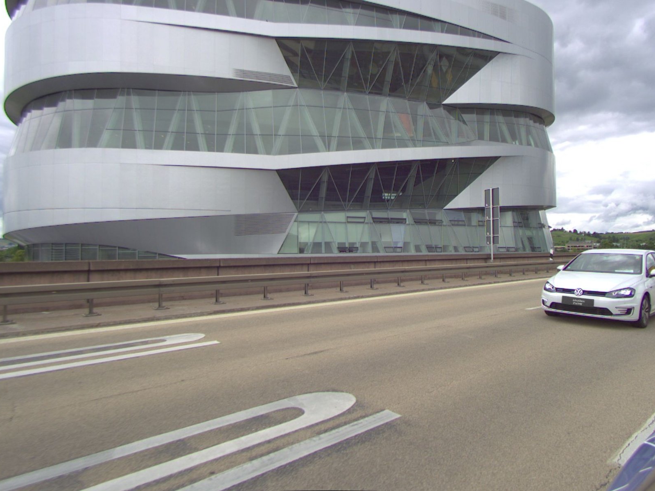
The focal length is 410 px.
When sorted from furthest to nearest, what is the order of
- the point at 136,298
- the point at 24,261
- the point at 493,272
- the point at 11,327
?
the point at 493,272, the point at 136,298, the point at 24,261, the point at 11,327

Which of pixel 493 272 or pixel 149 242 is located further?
pixel 149 242

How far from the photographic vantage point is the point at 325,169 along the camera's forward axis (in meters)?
46.2

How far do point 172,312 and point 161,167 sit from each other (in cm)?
3679

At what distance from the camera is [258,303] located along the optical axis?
9.53m

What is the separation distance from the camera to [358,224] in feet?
162

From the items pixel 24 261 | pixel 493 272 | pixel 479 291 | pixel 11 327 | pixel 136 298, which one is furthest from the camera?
pixel 493 272

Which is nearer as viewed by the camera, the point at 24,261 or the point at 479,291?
the point at 24,261

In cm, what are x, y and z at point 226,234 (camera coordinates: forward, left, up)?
(4377, 1078, 119)

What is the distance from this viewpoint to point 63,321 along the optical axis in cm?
730

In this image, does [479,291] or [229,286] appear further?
[479,291]

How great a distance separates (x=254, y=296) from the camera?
35.3ft

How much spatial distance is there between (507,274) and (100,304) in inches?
655

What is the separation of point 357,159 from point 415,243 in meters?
13.0

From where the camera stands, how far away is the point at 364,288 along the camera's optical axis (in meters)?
12.8

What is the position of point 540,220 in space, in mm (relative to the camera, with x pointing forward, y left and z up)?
(61138, -32225, 3692)

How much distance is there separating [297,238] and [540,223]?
38.4 metres

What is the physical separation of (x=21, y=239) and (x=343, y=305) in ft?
161

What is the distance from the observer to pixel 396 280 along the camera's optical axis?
15259 mm

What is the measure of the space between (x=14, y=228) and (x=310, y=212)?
31.2m

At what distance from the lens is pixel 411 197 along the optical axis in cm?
5218

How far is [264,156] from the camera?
1710 inches

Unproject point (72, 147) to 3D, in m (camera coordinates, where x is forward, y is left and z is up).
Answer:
(40.68, 25.43, 9.41)
